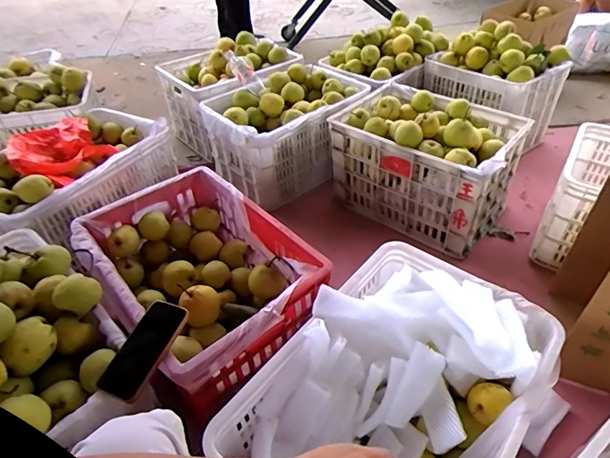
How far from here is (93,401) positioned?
0.638m

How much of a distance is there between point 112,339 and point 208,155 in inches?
39.29

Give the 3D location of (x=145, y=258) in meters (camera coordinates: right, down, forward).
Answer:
(-0.370, 0.069, 0.986)

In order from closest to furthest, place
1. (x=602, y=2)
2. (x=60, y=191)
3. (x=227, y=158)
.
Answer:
(x=60, y=191), (x=227, y=158), (x=602, y=2)

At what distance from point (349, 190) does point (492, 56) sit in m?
0.730

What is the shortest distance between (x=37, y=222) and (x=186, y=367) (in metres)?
0.609

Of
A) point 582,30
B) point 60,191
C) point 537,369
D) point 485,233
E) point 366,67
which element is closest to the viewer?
point 537,369

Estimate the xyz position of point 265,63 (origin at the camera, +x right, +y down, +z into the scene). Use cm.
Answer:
(-16.0, -67.1, 169.8)

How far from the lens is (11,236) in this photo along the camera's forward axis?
0.899 metres

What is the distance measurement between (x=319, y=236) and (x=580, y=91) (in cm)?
166.2

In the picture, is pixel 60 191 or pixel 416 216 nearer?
pixel 60 191

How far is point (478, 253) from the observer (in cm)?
122.0

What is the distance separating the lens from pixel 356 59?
1.601 meters

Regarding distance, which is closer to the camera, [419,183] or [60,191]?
[60,191]

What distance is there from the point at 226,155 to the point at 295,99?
31.0 cm

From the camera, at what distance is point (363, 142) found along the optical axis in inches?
48.22

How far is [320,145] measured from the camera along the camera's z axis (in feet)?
4.648

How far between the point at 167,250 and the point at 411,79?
1.126 meters

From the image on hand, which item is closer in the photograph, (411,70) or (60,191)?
(60,191)

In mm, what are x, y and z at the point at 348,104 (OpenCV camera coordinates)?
(144, -409, 1366)

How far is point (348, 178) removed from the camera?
132.6cm

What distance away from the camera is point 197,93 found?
1454 mm

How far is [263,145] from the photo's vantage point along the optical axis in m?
1.257
